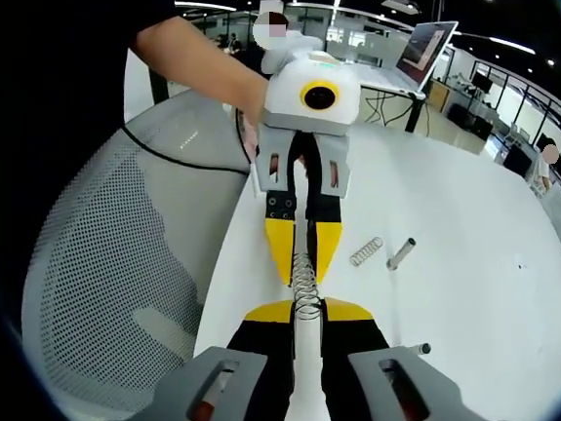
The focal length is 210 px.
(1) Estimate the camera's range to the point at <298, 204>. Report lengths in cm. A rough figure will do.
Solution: 31cm
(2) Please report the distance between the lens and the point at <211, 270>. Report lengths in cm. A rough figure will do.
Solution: 26cm
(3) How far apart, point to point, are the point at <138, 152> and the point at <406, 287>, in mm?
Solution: 362mm
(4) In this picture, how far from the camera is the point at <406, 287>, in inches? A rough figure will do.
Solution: 8in
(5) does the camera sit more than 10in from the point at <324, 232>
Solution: no
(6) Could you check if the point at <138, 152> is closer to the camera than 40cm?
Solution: yes
